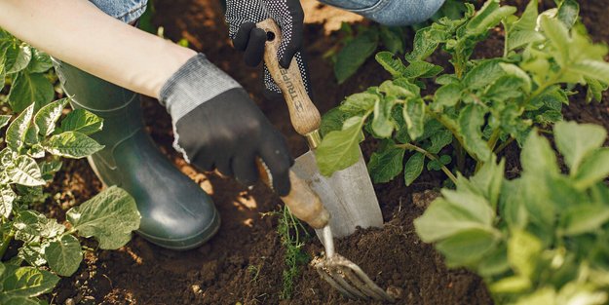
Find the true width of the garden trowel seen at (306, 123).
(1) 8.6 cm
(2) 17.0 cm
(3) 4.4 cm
1
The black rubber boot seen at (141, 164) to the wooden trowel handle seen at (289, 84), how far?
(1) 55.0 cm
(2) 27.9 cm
2
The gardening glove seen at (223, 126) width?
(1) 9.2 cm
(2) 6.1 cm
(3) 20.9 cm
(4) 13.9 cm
1
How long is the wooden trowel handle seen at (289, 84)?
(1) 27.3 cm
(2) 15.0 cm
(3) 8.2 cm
2
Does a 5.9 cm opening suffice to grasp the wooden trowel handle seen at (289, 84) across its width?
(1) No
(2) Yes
2
